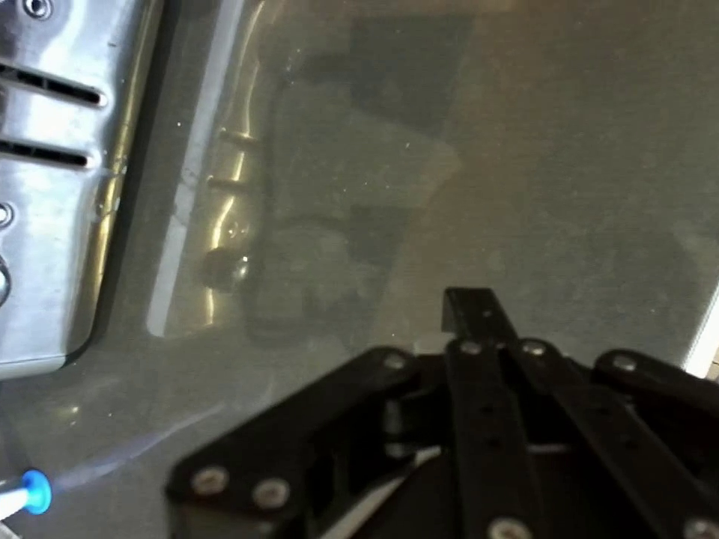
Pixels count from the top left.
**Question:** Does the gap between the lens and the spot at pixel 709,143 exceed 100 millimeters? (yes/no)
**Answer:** Yes.

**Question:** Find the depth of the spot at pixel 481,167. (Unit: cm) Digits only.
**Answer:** 25.5

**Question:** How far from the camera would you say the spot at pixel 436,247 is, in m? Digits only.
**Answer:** 0.265

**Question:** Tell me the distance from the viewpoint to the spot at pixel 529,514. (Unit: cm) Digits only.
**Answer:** 7.1

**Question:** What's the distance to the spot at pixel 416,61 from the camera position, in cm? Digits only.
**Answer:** 26.9

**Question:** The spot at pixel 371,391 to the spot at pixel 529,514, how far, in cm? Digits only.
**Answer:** 4.3

